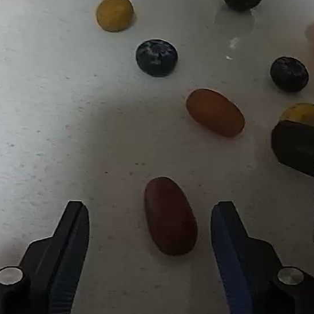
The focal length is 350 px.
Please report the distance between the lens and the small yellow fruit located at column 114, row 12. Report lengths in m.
approx. 0.202 m
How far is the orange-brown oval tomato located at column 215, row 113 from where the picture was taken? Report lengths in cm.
approx. 16.2 cm
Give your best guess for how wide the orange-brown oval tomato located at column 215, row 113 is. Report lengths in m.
approx. 0.018 m
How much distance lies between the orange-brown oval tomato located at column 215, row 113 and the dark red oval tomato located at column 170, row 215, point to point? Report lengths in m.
approx. 0.056 m
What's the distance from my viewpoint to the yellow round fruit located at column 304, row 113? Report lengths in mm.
approx. 152 mm
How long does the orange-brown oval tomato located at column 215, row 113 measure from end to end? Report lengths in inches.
approx. 1.2 in
